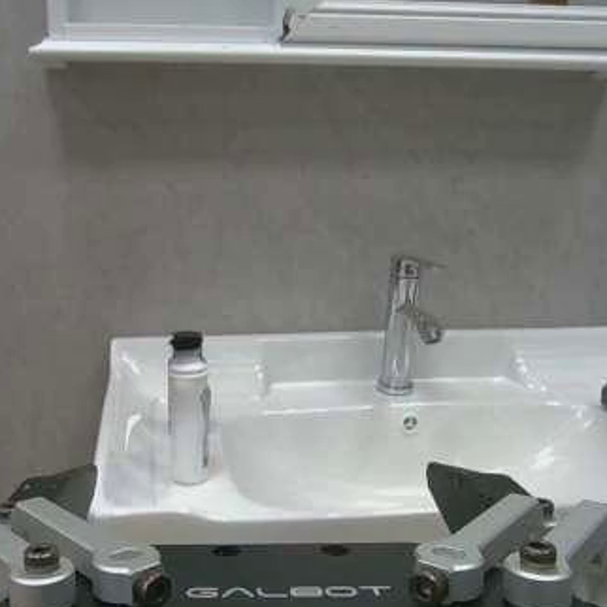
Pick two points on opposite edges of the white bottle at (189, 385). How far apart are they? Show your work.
Real size ≈ 15.1 cm
Opposite edges: (189, 332), (189, 483)
Apparent size = 483 − 332 = 151 px
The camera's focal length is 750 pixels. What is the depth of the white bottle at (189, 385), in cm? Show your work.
Distance = focal length × real size ÷ apparent size = 750 × 15.1 ÷ 151 = 75.0 cm
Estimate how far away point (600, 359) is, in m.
1.098
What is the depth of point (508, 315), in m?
1.118
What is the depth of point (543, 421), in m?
1.002
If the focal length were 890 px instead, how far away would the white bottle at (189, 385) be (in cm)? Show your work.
Distance = focal length × real size ÷ apparent size = 890 × 15.1 ÷ 151 = 89.0 cm
